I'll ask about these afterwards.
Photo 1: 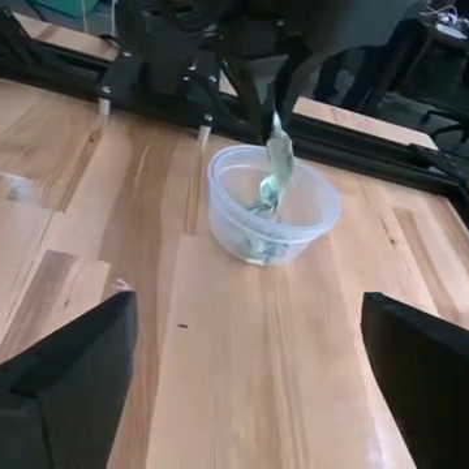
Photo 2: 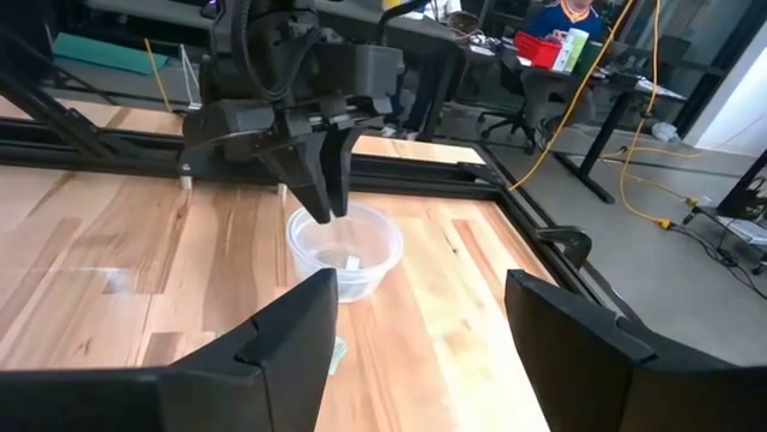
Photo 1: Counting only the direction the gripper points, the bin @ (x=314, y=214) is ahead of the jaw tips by 22.4 centimeters.
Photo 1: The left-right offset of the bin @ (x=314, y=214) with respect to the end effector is 6.7 centimeters right.
